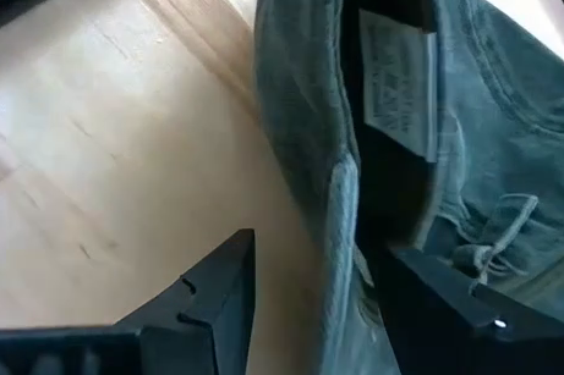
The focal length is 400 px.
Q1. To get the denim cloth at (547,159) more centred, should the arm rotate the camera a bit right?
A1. Yes

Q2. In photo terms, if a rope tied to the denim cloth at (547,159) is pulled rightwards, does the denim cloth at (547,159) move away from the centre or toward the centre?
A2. Away from the centre

